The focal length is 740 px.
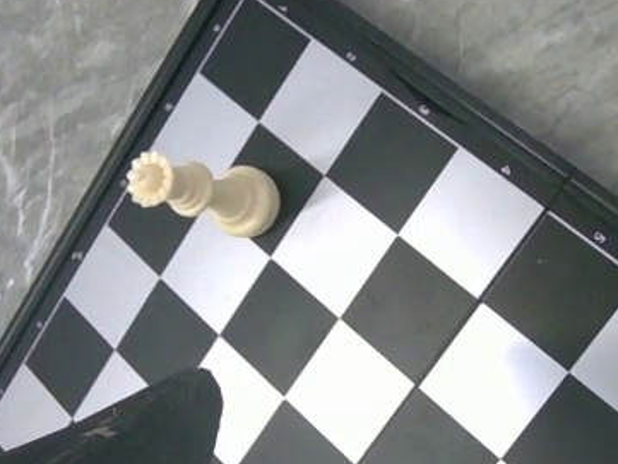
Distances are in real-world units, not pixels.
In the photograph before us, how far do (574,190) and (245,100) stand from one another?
12.8 cm

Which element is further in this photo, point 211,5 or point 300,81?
point 211,5

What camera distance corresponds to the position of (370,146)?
0.259 metres

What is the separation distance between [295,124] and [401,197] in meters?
0.051

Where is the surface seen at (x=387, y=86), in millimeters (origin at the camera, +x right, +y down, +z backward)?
(28, -50, -258)

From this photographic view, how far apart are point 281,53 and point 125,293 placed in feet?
0.364

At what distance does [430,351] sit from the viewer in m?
0.240

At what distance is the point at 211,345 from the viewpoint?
0.284 meters

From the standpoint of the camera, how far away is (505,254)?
230 millimetres

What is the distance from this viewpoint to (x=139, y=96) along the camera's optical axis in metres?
0.342

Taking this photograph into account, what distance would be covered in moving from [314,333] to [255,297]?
2.7 centimetres

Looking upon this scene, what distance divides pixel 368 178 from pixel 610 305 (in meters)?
0.092

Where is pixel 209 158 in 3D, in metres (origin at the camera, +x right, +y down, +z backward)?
(-0.035, -0.027, -0.293)

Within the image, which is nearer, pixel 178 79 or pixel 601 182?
pixel 601 182

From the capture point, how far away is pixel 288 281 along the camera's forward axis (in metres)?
0.270

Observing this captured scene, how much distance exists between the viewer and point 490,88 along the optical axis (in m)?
0.260

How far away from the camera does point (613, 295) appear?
21.1cm

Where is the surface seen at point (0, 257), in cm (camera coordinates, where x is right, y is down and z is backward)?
(-14.0, 1.3, -37.7)

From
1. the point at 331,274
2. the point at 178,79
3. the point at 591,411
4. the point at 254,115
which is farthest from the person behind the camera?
the point at 178,79

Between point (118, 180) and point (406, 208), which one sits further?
point (118, 180)

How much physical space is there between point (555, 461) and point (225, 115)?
17.2 cm

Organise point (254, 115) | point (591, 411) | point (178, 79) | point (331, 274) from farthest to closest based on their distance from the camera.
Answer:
point (178, 79) → point (254, 115) → point (331, 274) → point (591, 411)

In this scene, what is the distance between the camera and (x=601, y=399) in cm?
21.0
